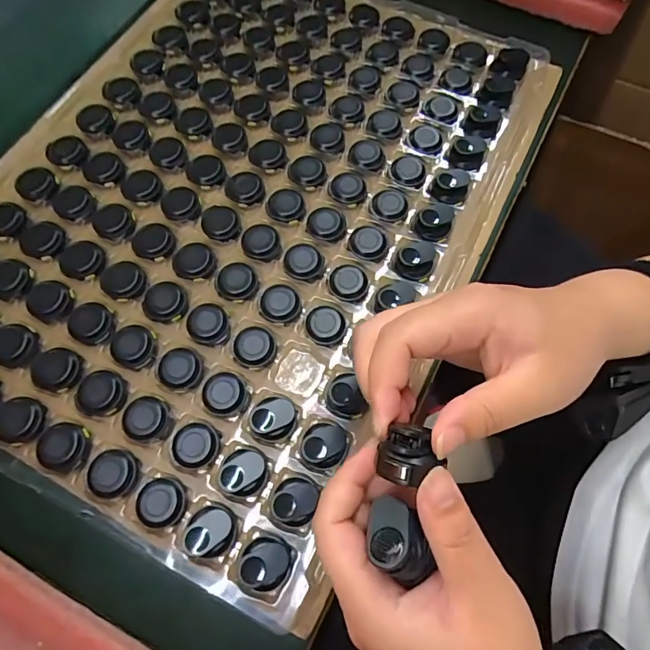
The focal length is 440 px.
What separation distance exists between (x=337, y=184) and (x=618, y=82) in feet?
2.71

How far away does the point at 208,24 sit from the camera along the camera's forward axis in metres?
0.42

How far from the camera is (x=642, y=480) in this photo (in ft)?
0.91

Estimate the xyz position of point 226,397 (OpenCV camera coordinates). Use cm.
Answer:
(-6.5, 4.8, 28.9)

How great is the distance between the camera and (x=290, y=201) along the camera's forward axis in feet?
1.13

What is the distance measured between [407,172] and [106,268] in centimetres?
24.4

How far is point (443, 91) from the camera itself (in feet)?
1.28

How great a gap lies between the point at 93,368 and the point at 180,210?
13.4 cm

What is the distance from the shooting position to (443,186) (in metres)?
0.34

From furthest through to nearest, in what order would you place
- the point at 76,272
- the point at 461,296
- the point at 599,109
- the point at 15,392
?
the point at 599,109
the point at 76,272
the point at 15,392
the point at 461,296

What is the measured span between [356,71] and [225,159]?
149 millimetres

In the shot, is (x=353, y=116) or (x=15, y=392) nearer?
(x=15, y=392)

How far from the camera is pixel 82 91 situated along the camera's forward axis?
0.38m

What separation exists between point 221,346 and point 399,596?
0.19 meters

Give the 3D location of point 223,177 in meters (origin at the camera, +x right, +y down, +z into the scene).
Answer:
(-0.082, -0.120, 0.356)

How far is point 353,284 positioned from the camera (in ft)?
1.04

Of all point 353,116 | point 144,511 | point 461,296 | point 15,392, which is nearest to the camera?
point 461,296

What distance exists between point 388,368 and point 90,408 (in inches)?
8.20

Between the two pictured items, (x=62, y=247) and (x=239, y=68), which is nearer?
(x=62, y=247)

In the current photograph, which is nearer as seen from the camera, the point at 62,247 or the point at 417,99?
the point at 62,247

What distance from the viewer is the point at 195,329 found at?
1.005 ft

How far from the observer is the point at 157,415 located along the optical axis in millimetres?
284

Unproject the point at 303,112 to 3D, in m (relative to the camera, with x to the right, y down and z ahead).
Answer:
(-0.018, -0.183, 0.378)
